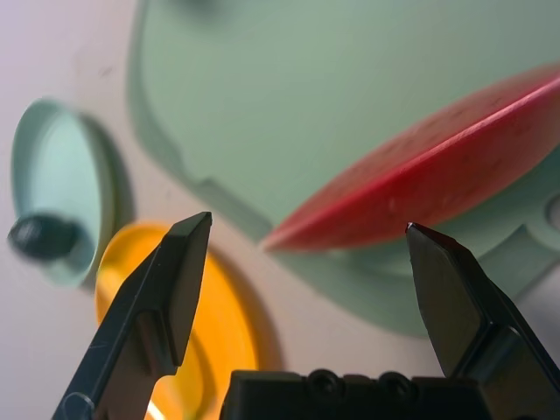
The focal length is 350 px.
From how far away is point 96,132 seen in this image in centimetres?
35.3

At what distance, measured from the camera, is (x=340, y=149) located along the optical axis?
20.4 cm

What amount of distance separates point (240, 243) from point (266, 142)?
76mm

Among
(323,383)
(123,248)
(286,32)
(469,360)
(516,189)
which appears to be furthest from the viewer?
(123,248)

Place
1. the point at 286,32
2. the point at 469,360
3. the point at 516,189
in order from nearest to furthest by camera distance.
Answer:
1. the point at 469,360
2. the point at 516,189
3. the point at 286,32

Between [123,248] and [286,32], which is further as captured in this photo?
[123,248]

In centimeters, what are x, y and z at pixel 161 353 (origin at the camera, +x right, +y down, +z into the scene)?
(-2.9, 3.5, 8.5)

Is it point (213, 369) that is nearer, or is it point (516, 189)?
point (516, 189)

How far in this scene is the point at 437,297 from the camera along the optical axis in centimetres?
10.0

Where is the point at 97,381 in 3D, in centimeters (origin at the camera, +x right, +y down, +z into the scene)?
(-3.3, 3.1, 6.2)

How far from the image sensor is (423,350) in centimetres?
18.0

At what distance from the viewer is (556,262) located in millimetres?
142

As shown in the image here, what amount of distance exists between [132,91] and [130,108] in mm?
15

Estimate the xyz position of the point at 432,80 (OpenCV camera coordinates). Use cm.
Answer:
(7.7, -6.6, 17.3)

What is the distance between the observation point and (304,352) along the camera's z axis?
0.228 metres

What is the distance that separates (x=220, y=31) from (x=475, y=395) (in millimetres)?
256

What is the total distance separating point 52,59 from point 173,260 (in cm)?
43.3

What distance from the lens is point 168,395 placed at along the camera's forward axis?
30.6 cm

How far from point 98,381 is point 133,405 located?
0.055ft

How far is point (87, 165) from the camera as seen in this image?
14.40 inches

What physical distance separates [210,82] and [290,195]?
105mm

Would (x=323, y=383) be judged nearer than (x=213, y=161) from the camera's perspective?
Yes

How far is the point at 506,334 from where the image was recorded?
0.076 metres
